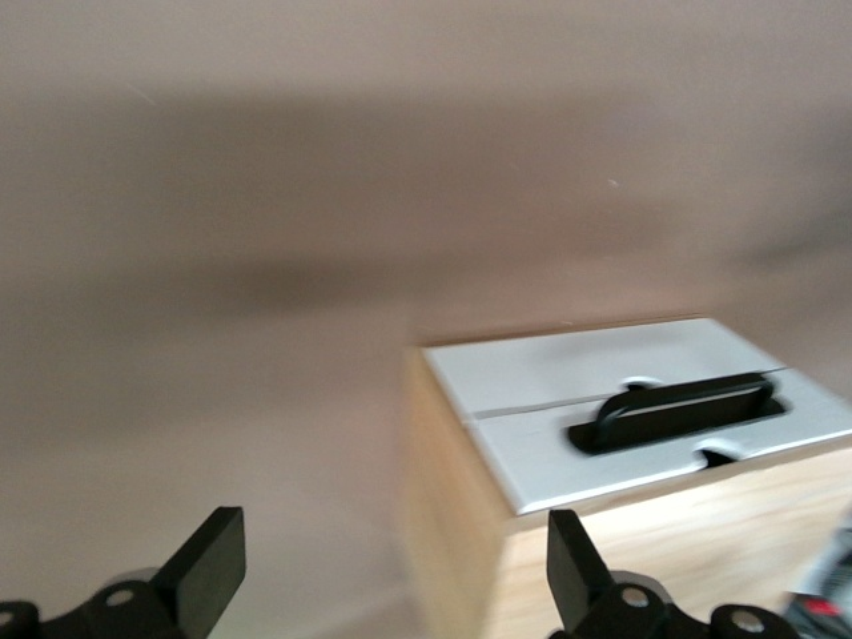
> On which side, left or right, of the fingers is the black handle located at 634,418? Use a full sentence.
Relative to the end effector, the black handle located at 634,418 falls on the right.
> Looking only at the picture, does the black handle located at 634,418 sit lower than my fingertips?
No.
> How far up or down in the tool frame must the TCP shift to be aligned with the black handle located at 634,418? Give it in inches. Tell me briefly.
Move the gripper 0.9 in down.
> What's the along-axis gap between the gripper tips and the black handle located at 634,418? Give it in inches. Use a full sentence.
The axial distance from the jaws to the black handle located at 634,418 is 8.0 in.
